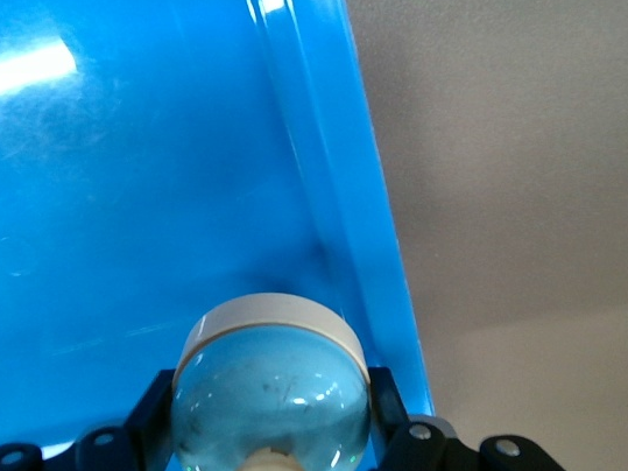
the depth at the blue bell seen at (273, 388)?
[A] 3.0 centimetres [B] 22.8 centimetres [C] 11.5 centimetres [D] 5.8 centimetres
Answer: [C] 11.5 centimetres
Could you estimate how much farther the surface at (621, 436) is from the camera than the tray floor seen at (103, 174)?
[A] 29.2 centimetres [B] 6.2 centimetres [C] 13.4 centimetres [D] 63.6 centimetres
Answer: [B] 6.2 centimetres
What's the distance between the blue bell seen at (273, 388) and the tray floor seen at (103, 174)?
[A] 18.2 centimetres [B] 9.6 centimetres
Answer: [B] 9.6 centimetres
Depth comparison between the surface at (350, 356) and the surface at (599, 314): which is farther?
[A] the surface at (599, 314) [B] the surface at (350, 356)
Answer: [A] the surface at (599, 314)
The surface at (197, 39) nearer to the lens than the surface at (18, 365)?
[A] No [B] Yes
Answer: [B] Yes
